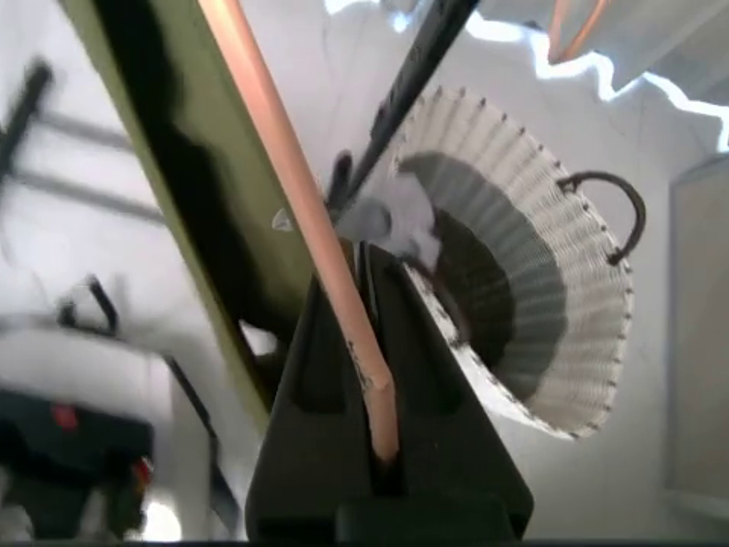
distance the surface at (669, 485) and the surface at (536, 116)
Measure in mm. My estimate is 955 mm.
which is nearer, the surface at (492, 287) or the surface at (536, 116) the surface at (492, 287)
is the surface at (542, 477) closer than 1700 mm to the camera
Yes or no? yes
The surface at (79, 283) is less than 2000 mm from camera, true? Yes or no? yes
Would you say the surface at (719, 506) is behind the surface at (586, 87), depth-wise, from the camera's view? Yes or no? no
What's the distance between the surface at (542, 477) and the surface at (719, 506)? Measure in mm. Around 337 mm, point to point.
